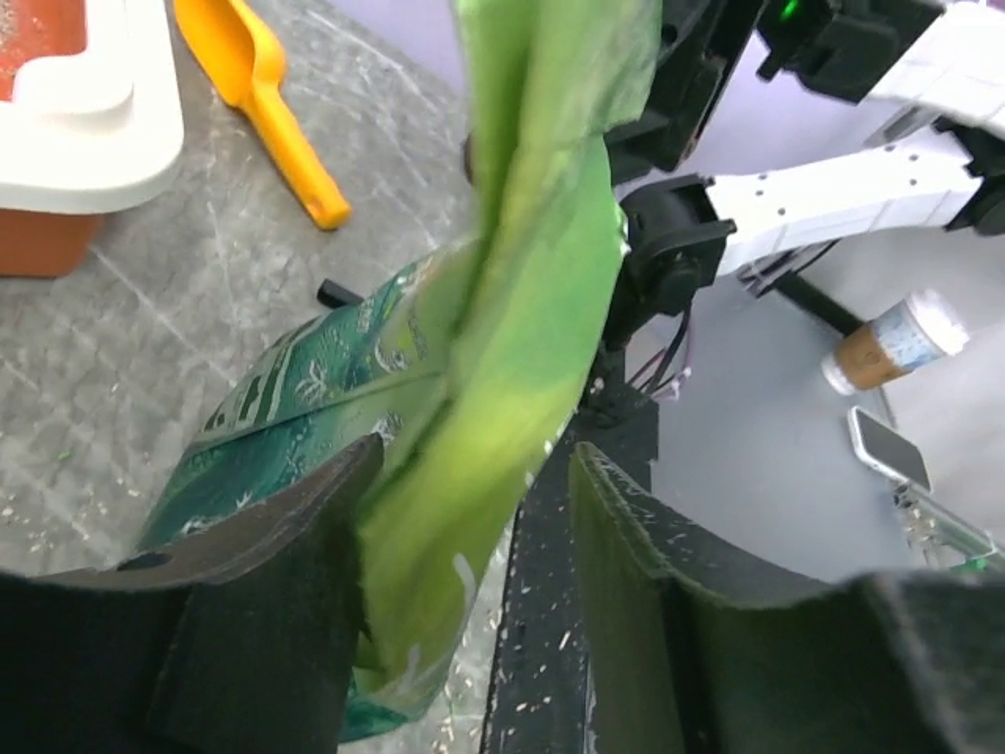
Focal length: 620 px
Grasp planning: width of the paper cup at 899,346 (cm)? Somewhere near 7.3 cm.
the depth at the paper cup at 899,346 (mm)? Somewhere near 722 mm.
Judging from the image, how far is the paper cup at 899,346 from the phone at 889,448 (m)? ~0.131 m
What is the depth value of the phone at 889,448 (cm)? It's 75.8 cm away.
